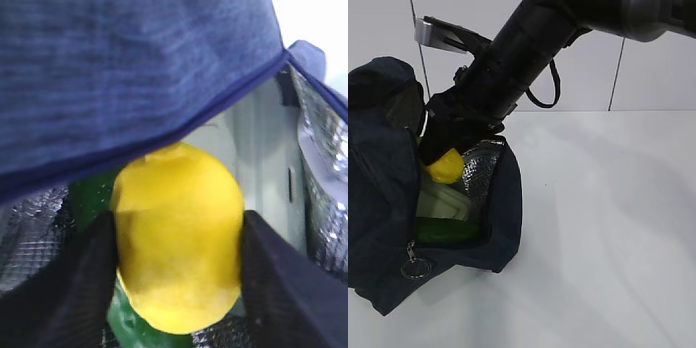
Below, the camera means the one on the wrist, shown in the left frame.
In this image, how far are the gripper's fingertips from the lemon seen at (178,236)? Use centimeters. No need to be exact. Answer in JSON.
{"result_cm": 2}

